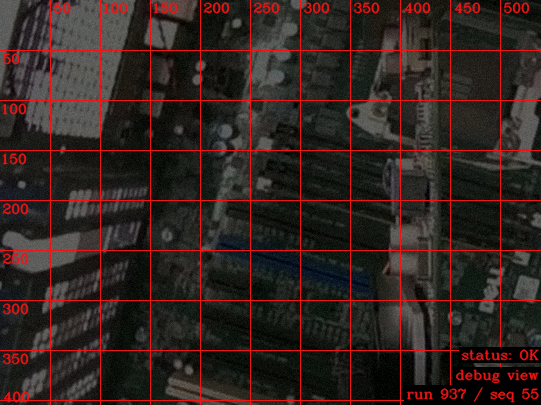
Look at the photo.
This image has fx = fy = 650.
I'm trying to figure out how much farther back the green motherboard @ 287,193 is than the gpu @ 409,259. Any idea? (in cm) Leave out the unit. 20.2
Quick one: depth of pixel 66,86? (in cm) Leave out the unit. 29.0
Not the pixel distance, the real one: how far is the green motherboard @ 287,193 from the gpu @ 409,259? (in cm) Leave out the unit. 20.4
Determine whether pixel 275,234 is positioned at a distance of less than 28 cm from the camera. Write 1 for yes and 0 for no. 0
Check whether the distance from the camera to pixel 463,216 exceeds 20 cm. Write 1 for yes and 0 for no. 1
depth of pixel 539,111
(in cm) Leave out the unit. 32.1
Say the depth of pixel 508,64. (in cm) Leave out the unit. 32.4
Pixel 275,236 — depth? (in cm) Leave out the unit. 35.8
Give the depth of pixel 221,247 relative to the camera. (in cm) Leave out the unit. 35.6
